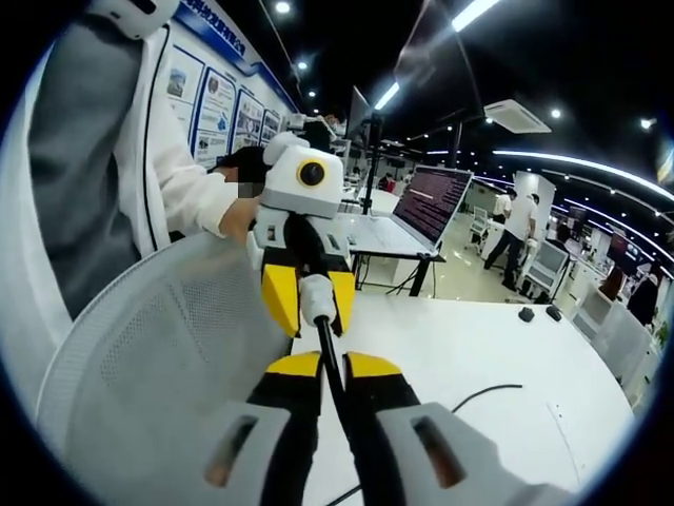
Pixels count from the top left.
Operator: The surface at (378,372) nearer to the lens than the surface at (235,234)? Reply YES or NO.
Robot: YES
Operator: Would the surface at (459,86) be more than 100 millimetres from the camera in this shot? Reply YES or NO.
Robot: YES
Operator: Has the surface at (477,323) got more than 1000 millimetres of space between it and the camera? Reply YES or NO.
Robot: NO
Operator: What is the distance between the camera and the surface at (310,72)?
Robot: 2803 millimetres
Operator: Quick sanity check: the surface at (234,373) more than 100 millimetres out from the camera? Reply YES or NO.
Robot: YES
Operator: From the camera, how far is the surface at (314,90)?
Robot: 3467 millimetres
